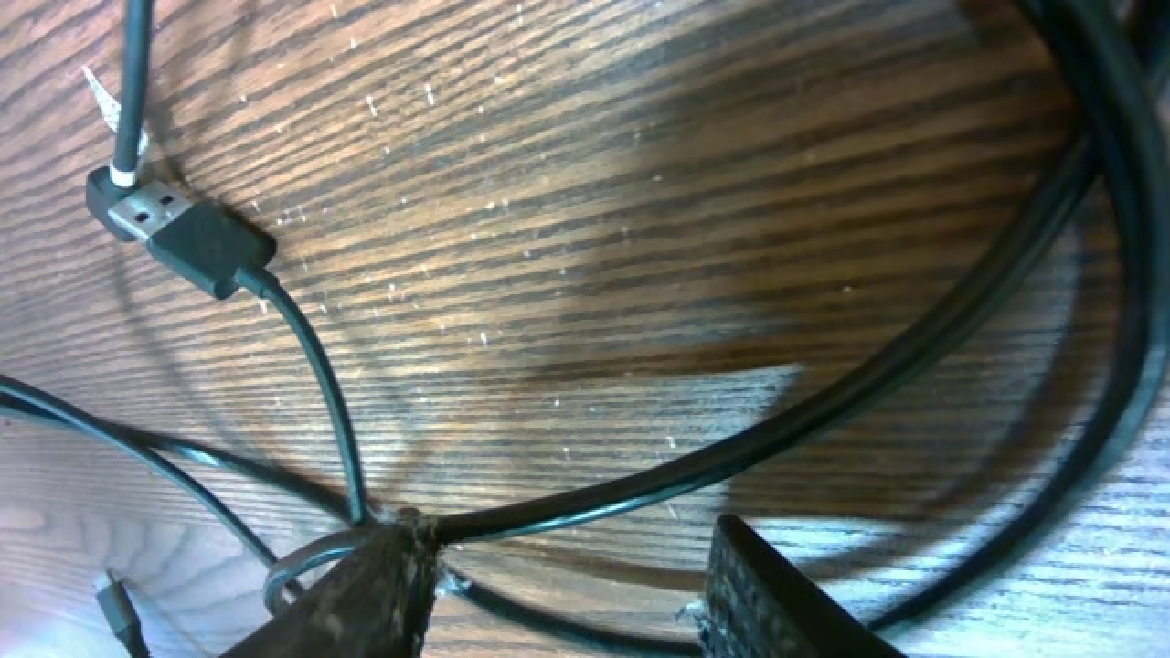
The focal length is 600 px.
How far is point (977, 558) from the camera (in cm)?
8.7
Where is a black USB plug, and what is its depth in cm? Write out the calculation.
Position in the image: (202, 240)
Endpoints: (170, 266), (208, 203)
Span in the image = sqrt((208 - 170)^2 + (266 - 203)^2) = 74 px
Real span ≈ 1.5 cm
Depth = focal length * real span / span in the image = 600 * 1.5 / 74 = 12.2 cm
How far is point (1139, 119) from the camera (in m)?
0.060
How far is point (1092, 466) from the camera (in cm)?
7.6
